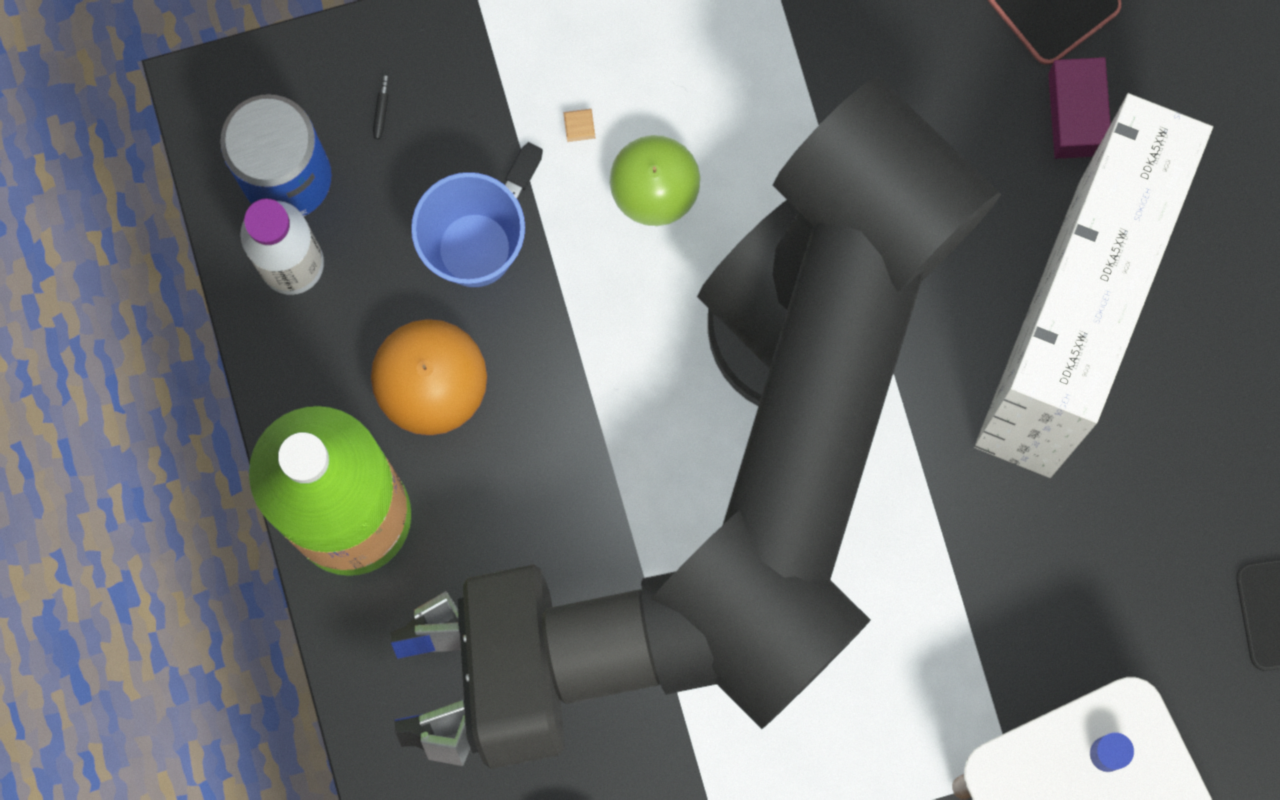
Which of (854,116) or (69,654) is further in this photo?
(69,654)

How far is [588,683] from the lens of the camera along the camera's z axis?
2188 millimetres

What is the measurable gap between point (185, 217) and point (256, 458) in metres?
0.334

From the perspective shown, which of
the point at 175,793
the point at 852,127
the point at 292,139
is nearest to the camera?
the point at 852,127

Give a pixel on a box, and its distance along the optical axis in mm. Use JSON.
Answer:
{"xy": [1093, 287], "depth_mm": 2152}

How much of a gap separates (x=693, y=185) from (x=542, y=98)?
0.142 meters

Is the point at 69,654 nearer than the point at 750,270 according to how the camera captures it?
No

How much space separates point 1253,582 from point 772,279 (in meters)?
0.423

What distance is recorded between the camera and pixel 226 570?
3045mm

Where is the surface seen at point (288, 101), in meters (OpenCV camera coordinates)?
(-0.247, -0.209, 2.335)

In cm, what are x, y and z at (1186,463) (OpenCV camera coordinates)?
(39.6, 4.6, 240.9)

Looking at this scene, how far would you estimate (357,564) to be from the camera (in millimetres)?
2343

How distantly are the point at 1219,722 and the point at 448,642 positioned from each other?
56.4cm

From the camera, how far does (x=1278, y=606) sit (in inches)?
93.85

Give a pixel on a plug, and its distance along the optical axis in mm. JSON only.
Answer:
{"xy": [523, 168], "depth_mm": 2437}

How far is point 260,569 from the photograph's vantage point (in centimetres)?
304.5

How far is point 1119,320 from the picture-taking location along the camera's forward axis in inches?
84.57

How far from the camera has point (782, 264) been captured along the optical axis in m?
2.264

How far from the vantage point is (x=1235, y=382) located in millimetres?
2417
